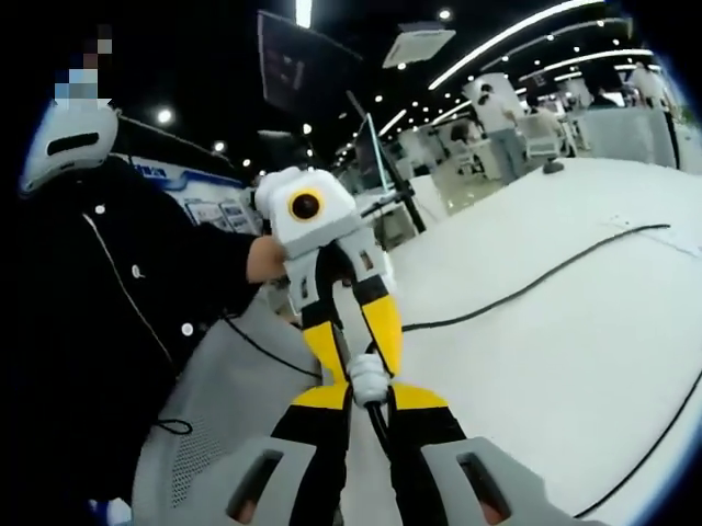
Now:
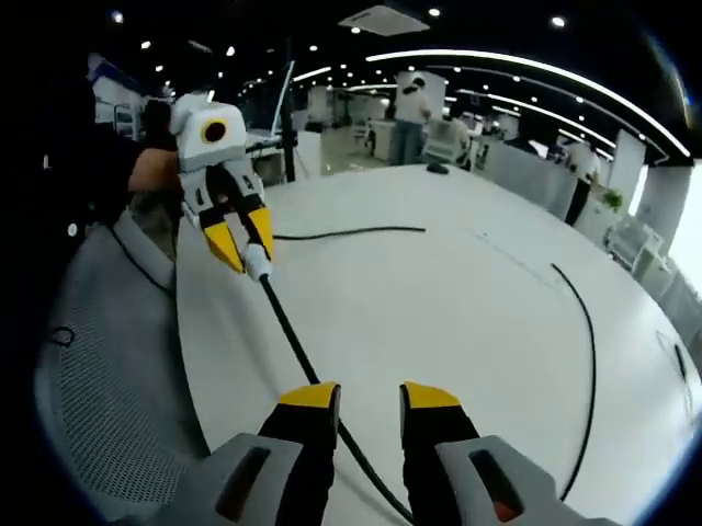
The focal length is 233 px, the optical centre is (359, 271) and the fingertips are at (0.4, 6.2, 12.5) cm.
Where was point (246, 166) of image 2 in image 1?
[364, 236]
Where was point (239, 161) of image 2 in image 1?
[354, 234]
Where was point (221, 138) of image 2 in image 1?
[317, 212]
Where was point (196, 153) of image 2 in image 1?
[296, 236]
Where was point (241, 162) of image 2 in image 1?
[358, 234]
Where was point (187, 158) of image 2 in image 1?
[286, 243]
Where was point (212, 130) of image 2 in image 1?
[301, 206]
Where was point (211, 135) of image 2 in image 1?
[302, 211]
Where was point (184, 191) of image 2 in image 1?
[291, 281]
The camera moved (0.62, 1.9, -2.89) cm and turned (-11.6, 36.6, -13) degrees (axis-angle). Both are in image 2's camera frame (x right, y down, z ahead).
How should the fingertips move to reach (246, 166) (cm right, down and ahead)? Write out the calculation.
Same point in image 1: (364, 236)
Lens distortion: too large to triangulate
Depth: about 21.8 cm
Right of the camera: about -12.6 cm
Down from the camera: about -11.7 cm
From the fingertips = (right, down, depth) - fingertips = (-12.6, -11.7, 21.8) - (0.4, 6.2, 12.5) = (-13.0, -17.9, 9.3) cm
Would closing now pinch that exact spot? no
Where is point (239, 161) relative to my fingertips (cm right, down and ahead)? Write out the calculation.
Same point in image 1: (354, 234)
Lens distortion: too large to triangulate
Depth: about 21.6 cm
Right of the camera: about -13.5 cm
Down from the camera: about -12.4 cm
From the fingertips = (right, down, depth) - fingertips = (-13.5, -12.4, 21.6) - (0.4, 6.2, 12.5) = (-13.9, -18.6, 9.1) cm
Would closing now pinch that exact spot? no
